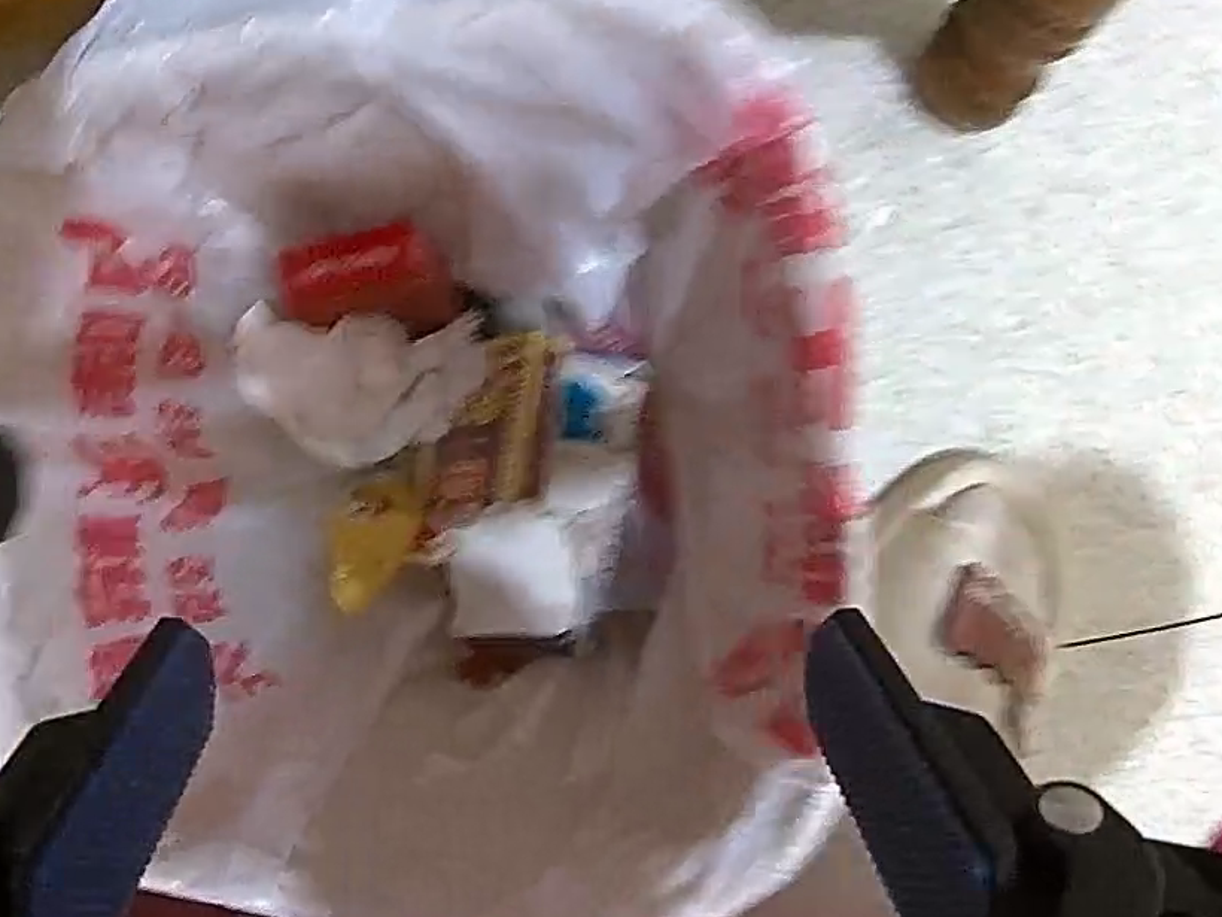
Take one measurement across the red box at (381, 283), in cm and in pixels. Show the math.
True span ≈ 5.9 cm
Opposite edges: (280, 307), (447, 269)
Span in the image = √((447 − 280)² + (307 − 269)²) = 171 px
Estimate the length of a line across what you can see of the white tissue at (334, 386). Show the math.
True span ≈ 8.7 cm
Opposite edges: (236, 382), (473, 394)
Span in the image = √((473 − 236)² + (394 − 382)²) = 237 px
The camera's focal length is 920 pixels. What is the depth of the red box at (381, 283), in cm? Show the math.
Distance = focal length × true span / span in the image = 920 × 5.9 / 171 = 31.7 cm
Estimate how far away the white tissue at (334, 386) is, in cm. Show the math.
Distance = focal length × true span / span in the image = 920 × 8.7 / 237 = 33.8 cm
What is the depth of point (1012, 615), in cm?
30.4
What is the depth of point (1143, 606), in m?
0.36
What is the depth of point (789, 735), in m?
0.19
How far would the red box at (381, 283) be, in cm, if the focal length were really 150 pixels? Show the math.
Distance = focal length × true span / span in the image = 150 × 5.9 / 171 = 5.2 cm
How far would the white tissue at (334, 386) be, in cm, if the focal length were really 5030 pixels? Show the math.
Distance = focal length × true span / span in the image = 5030 × 8.7 / 237 = 184.6 cm
